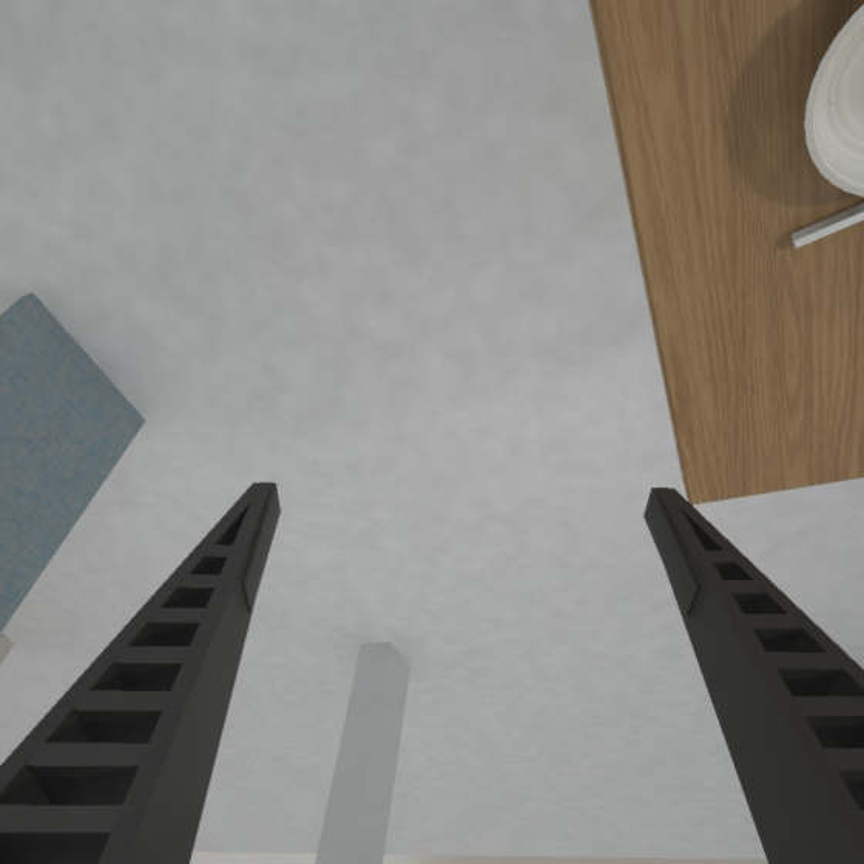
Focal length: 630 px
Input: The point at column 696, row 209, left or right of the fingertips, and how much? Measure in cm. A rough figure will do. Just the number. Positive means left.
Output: -12
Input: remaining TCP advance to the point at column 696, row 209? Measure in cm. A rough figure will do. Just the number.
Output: 20
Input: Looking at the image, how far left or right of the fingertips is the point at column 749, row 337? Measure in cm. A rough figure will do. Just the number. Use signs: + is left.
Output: -17
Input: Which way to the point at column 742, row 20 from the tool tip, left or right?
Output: right
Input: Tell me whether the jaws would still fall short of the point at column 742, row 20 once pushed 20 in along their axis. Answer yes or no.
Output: No
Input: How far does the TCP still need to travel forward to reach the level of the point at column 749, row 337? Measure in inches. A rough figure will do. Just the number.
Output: 8
